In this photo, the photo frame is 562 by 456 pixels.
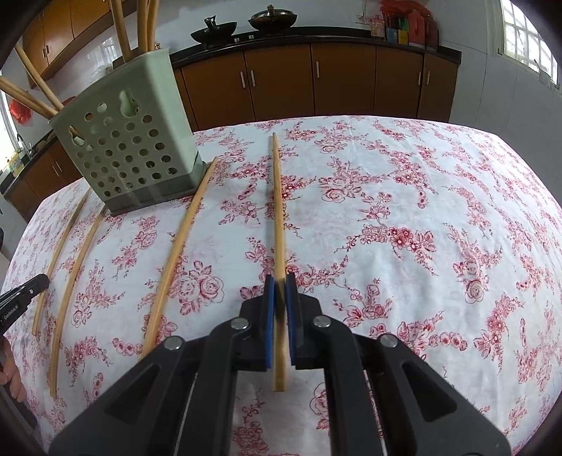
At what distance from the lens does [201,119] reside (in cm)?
113.2

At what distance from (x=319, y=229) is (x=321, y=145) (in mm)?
122

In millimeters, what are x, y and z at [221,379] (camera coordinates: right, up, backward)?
(-17, -43, -49)

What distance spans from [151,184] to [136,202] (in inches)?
1.33

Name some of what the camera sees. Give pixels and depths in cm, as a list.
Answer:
- holder (133, 154): 14.8 cm
- loose chopstick (176, 251): 14.6 cm
- table (421, 210): 15.1 cm

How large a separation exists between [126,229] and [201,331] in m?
0.136

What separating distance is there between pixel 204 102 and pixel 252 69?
34.0 centimetres

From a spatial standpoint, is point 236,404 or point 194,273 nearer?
point 236,404

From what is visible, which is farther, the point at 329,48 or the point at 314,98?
the point at 314,98

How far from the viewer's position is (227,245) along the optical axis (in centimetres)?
15.0

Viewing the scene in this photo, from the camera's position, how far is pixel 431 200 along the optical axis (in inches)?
6.21

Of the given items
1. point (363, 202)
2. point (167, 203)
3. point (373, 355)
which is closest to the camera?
point (373, 355)

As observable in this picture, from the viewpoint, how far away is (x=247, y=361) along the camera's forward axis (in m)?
0.062

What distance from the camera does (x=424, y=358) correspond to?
8.3 cm

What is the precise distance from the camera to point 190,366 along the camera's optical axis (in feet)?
0.197

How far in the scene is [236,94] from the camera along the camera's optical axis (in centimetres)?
104.5

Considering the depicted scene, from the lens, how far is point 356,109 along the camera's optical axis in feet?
3.781

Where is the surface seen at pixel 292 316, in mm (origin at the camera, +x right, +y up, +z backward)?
(5, -34, -80)
